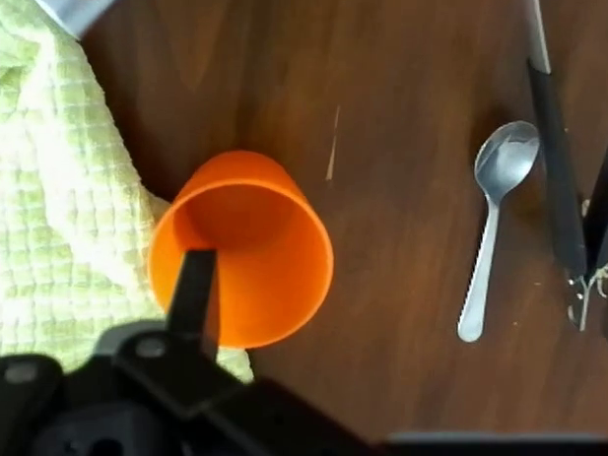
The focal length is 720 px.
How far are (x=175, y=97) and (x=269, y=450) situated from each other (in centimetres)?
28.8

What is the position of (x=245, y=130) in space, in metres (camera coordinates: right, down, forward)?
(-0.030, -0.049, 0.363)

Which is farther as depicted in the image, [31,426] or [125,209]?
[125,209]

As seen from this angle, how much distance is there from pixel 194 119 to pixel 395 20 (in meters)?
0.110

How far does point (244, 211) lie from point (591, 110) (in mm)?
186

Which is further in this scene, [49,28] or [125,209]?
[125,209]

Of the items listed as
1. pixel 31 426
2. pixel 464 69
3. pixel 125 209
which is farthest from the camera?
pixel 464 69

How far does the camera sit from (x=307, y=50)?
35.0 cm

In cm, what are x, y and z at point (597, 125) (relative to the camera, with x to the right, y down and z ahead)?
(15.2, -5.3, 37.8)

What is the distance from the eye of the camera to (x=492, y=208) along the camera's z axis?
0.387 meters

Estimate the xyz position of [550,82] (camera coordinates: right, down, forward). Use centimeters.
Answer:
(10.2, -6.1, 30.1)

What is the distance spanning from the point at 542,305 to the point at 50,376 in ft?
1.164

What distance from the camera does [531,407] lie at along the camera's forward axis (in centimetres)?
44.2

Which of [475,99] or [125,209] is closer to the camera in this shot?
[125,209]

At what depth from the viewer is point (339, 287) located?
401 millimetres

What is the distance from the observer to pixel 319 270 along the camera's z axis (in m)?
0.313

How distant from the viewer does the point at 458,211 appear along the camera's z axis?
0.390m

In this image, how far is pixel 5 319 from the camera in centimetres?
35.7

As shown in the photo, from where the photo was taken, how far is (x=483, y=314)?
0.415m

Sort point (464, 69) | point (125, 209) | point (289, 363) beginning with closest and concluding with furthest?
point (125, 209) → point (464, 69) → point (289, 363)

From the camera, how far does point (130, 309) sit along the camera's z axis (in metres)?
0.356

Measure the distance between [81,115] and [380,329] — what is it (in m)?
0.202

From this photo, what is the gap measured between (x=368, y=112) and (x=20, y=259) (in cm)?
18.5
